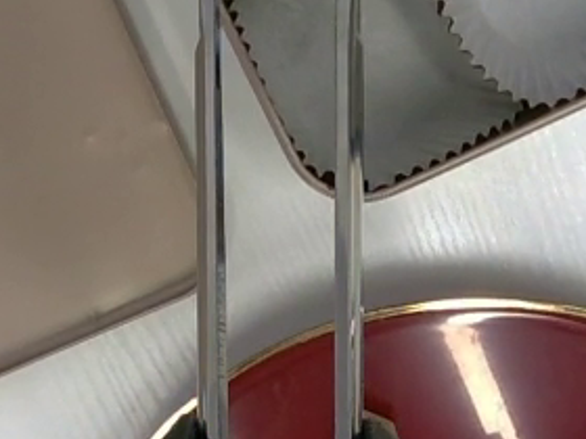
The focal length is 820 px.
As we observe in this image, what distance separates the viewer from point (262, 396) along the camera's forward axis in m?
0.295

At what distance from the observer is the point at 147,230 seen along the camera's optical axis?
291 mm

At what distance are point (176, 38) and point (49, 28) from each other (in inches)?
1.68

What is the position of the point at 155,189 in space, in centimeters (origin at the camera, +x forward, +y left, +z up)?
(28.8, 4.7, 1.0)

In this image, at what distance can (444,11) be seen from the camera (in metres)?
0.240

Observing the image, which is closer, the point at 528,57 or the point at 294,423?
the point at 528,57

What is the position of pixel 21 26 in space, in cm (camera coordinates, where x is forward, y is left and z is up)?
(28.2, 8.9, 6.3)

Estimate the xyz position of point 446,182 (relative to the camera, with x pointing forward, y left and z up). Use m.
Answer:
(0.280, -0.052, 0.012)

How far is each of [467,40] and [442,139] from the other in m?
0.029

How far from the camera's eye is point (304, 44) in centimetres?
26.9

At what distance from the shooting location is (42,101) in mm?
286

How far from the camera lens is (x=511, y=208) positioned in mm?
280

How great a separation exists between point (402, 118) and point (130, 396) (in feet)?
0.465

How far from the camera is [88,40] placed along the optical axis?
28.1 cm

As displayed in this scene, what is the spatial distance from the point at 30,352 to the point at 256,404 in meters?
0.086

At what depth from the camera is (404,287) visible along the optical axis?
0.288 m

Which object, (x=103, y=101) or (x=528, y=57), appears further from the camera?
(x=103, y=101)

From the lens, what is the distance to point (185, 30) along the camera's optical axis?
0.278 m

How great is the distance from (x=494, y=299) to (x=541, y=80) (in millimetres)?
69
